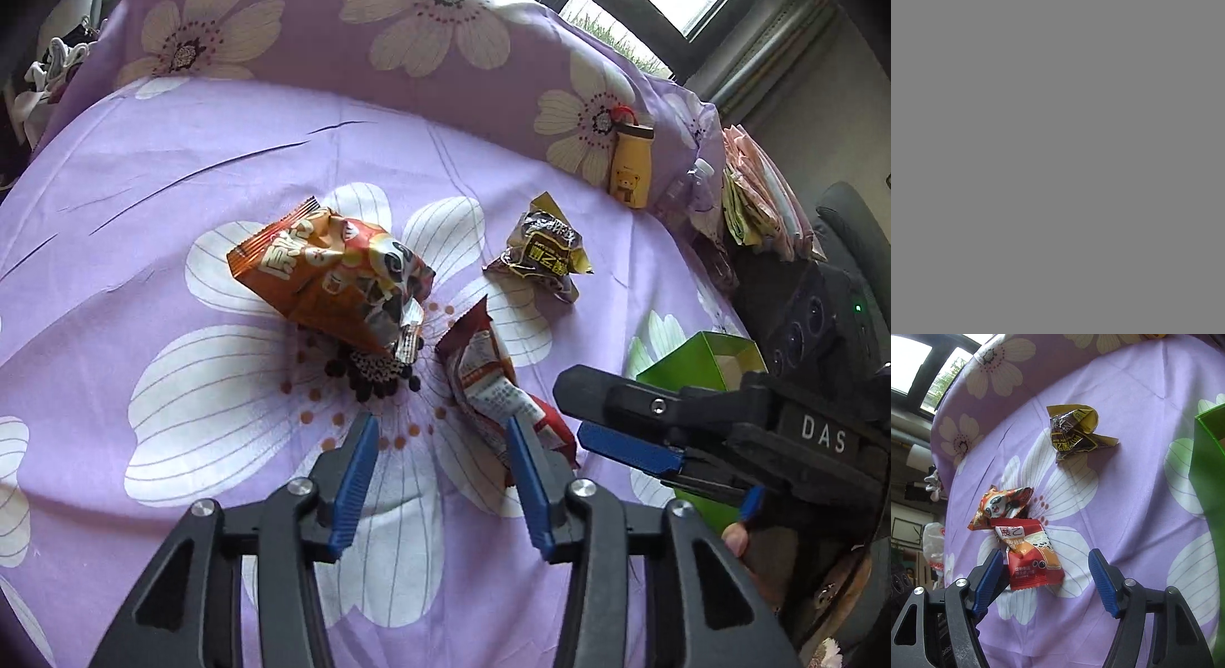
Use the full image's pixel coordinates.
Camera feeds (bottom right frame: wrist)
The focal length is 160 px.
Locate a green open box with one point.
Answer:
(1214,488)

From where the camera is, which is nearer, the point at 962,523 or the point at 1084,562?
the point at 1084,562

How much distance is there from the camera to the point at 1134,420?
14.7 cm

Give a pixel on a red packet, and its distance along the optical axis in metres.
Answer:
[1032, 557], 0.126 metres

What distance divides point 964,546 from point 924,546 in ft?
1.697

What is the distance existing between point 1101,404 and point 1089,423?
68mm

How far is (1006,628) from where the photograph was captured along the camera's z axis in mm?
165

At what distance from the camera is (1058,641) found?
0.392 feet

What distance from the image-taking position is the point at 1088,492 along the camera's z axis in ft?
0.528

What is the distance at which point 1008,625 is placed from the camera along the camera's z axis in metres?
0.165

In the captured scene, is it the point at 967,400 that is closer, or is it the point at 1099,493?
the point at 1099,493

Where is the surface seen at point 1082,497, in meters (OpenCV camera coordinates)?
(0.025, -0.003, 0.163)

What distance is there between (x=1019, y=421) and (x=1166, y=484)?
0.292 meters

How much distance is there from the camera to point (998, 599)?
0.191 metres

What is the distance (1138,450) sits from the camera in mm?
138

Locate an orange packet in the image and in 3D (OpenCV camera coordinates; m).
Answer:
(1001, 506), at (-0.070, 0.007, 0.189)

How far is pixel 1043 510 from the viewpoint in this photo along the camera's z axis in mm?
190

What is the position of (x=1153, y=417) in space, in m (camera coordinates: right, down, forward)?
(0.105, -0.091, 0.130)

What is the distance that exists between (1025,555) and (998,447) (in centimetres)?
26.3

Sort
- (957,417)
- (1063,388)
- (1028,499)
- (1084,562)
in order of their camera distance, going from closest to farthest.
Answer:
1. (1084,562)
2. (1028,499)
3. (1063,388)
4. (957,417)
